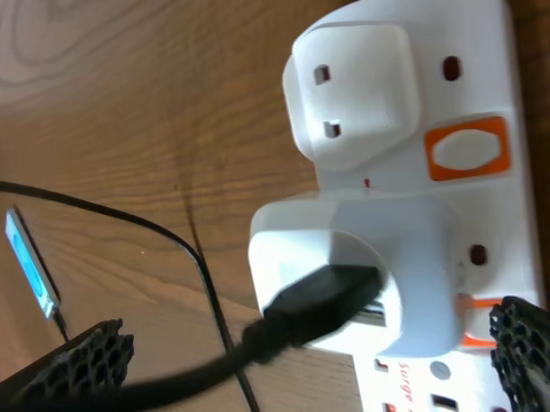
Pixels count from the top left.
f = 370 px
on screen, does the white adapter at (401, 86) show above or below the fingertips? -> above
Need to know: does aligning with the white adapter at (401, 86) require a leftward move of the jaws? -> no
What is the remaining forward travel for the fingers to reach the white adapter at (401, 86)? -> roughly 1.6 in
